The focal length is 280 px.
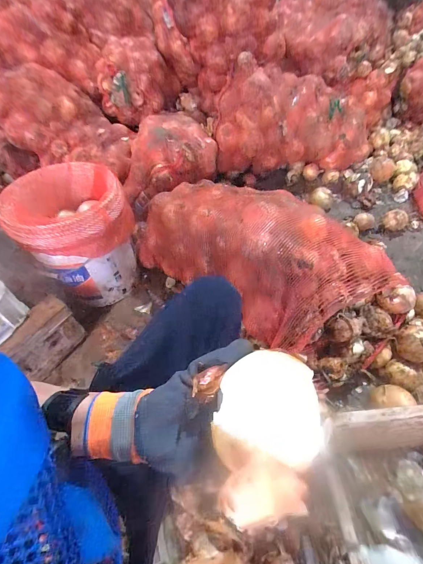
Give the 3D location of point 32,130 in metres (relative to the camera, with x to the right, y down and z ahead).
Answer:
(-0.640, -0.536, 1.068)

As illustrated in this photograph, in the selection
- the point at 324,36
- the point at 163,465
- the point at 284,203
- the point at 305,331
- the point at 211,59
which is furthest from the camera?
the point at 324,36

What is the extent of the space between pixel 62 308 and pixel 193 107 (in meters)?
1.13

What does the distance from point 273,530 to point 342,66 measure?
1721 mm

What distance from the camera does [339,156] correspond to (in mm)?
1215

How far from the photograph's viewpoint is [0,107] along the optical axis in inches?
41.30

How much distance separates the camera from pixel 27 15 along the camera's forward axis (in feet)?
4.04

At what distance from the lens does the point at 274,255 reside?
2.024 feet

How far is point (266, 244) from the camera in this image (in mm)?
623

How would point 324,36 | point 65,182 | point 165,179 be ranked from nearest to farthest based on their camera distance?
point 65,182
point 165,179
point 324,36

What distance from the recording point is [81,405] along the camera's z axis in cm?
26.5

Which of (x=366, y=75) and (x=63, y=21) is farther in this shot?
(x=366, y=75)

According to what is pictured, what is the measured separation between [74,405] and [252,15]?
136.2 cm

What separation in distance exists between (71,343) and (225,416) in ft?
2.23

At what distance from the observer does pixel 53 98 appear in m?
1.15

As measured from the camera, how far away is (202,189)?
0.86 metres

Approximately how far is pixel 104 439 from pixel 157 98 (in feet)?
4.37

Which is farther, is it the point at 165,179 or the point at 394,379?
the point at 165,179

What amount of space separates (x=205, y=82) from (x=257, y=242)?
0.94 m

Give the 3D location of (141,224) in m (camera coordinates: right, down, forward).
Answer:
(-0.249, -0.201, 1.032)

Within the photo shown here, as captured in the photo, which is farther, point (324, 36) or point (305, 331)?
point (324, 36)

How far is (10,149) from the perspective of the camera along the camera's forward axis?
1164mm

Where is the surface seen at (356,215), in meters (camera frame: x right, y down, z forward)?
(0.537, -0.241, 1.048)
